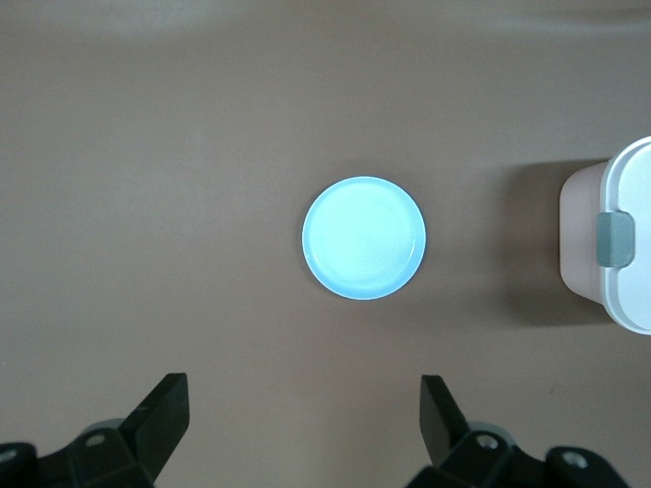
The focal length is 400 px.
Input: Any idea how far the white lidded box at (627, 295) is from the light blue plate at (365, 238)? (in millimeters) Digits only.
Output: 338
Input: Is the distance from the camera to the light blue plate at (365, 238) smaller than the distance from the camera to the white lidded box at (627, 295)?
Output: No.
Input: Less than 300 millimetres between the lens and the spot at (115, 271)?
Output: No.
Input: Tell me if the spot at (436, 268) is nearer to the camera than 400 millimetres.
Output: No.
